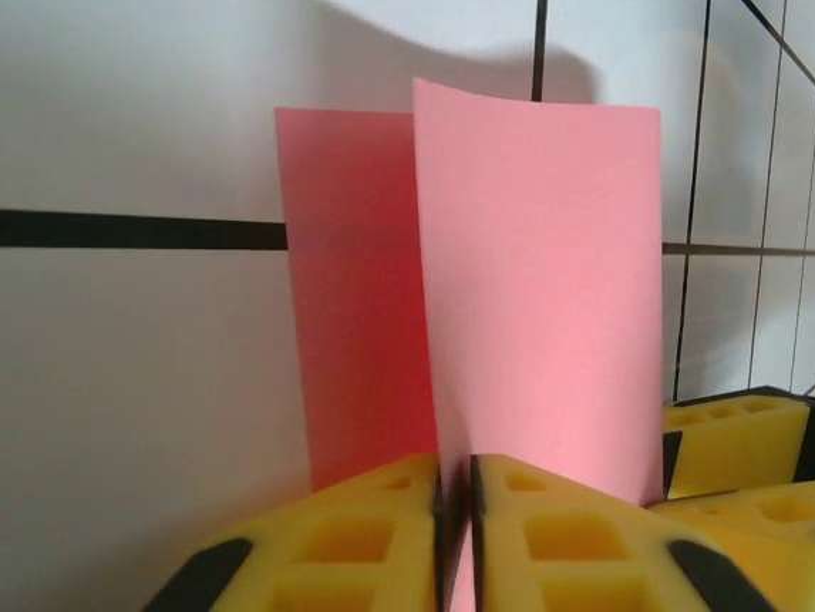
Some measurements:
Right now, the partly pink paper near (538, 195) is 2 in from the gripper tips.
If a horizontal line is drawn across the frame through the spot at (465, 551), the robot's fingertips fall above it.
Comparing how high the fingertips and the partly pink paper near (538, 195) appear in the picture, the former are lower.
